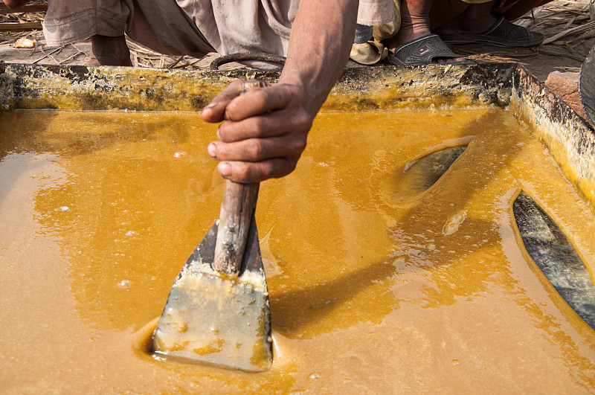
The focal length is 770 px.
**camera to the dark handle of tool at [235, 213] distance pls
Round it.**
77 cm

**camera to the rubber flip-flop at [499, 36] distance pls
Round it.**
164 cm

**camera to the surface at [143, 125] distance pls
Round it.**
112 cm

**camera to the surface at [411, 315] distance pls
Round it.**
83 cm

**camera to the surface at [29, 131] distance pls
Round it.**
110 cm

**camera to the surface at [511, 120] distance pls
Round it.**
115 cm

